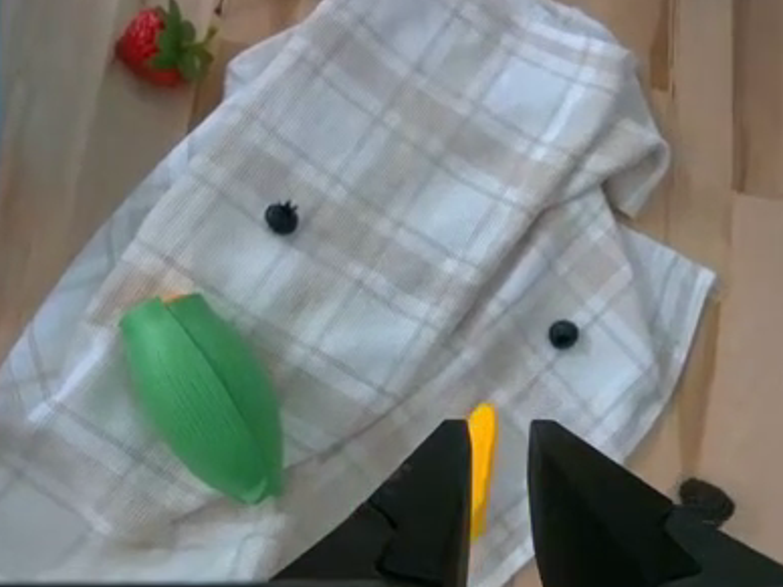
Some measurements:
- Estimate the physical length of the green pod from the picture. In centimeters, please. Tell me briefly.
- That's around 9.0 centimeters.
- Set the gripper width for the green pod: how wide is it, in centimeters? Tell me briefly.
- It's about 4.5 centimeters across.
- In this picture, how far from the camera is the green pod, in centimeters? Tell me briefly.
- 24.5 centimeters.
